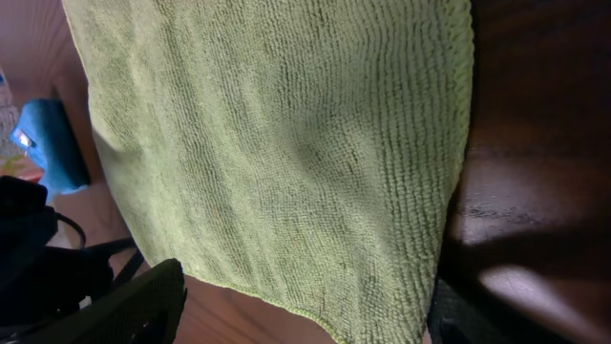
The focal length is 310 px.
> What would it take, sideways and vertically, for the arm to point at the green cloth at (279, 106)? Give it in centimetres.
Left: 0.9 centimeters / up: 4.6 centimeters
> Do you know how far the fingertips are from the blue cloth at (52, 147)? Give it in centimetres.
Around 41.8 centimeters
> how far do the fingers have to go forward to get to the green cloth at (279, 106)
Give it in centimetres.
Around 3.9 centimeters
